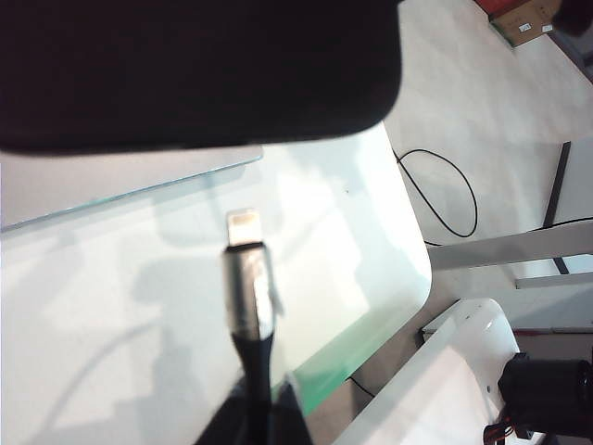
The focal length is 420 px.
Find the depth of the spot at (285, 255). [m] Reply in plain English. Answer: Close to 0.328 meters.
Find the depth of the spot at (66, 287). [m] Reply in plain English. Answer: Close to 0.221 meters.
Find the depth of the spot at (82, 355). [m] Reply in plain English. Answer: Close to 0.219 meters.
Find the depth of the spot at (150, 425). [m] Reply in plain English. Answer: Close to 0.235 meters.
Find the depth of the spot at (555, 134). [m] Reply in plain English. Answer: Close to 2.807 meters.
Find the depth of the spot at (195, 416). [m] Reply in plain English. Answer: Close to 0.253 meters.
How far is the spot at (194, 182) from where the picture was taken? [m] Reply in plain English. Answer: The depth is 0.285 meters.
